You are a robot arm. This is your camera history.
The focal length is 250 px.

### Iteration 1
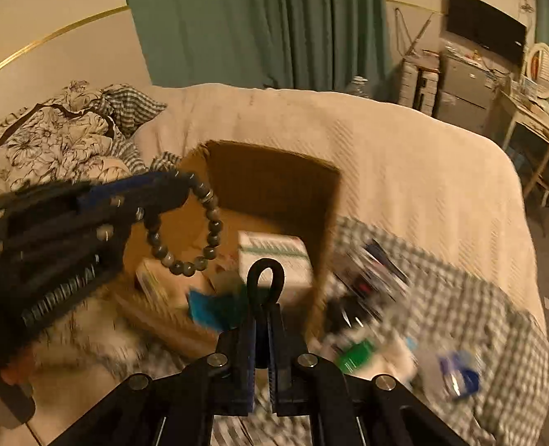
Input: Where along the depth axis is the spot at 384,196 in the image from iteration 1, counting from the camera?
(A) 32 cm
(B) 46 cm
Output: (B) 46 cm
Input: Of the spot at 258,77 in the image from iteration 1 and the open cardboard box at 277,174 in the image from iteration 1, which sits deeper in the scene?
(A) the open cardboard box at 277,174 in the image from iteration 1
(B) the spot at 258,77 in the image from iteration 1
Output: (B) the spot at 258,77 in the image from iteration 1

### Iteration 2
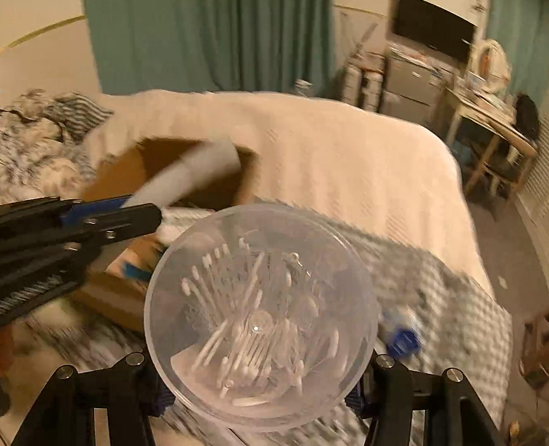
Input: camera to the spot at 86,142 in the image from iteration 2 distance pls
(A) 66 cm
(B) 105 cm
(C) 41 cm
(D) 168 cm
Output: (A) 66 cm
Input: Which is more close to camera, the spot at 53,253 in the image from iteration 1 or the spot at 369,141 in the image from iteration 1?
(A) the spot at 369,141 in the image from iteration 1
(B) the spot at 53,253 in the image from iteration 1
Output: (B) the spot at 53,253 in the image from iteration 1
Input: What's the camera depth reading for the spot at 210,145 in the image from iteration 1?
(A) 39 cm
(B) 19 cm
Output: (A) 39 cm
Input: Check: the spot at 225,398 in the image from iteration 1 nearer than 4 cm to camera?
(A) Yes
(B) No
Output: (B) No
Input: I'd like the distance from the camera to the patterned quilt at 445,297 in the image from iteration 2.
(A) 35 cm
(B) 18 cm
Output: (A) 35 cm
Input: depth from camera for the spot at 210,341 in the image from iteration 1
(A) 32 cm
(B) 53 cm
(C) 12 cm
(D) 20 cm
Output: (D) 20 cm
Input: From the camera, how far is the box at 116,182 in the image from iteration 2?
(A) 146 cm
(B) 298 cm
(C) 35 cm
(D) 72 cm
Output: (C) 35 cm
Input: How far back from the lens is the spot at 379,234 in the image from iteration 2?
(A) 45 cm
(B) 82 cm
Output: (A) 45 cm
